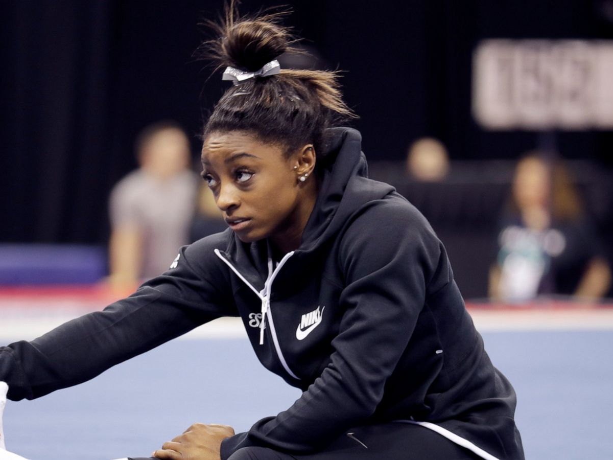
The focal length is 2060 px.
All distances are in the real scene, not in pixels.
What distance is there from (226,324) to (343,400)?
8.46 m

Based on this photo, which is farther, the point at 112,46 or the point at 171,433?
the point at 112,46

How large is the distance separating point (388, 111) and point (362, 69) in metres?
0.46

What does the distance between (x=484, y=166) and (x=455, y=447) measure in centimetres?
1373

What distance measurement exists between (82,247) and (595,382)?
8957mm

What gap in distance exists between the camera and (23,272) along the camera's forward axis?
13.8 m

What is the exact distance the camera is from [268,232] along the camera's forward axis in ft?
12.7

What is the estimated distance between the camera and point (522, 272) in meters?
12.7

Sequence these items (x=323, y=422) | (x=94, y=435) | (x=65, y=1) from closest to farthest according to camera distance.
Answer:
(x=323, y=422), (x=94, y=435), (x=65, y=1)

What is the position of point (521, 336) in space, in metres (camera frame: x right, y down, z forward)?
(1.14, 0.56, 10.99)

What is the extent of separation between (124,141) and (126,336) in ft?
46.2

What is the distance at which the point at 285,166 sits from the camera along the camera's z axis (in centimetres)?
382

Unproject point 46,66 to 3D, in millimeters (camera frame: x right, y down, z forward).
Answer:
(-2176, -1367, 17245)

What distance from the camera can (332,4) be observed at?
18601 mm

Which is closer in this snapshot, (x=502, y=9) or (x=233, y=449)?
(x=233, y=449)

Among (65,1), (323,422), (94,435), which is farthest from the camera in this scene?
(65,1)

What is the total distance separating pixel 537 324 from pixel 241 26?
788cm

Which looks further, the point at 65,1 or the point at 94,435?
the point at 65,1

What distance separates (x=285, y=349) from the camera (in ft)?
12.9

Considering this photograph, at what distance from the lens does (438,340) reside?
3798 mm

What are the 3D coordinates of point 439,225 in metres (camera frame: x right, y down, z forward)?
(0.82, -0.03, 12.80)

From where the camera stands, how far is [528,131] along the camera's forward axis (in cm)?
1874

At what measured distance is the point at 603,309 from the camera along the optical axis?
12.7m
